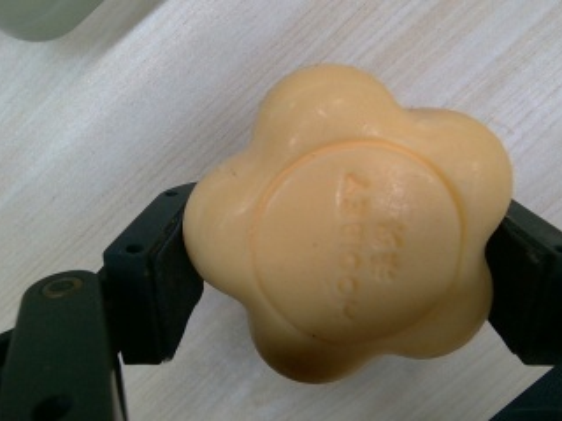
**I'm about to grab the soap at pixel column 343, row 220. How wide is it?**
Around 6.5 centimeters

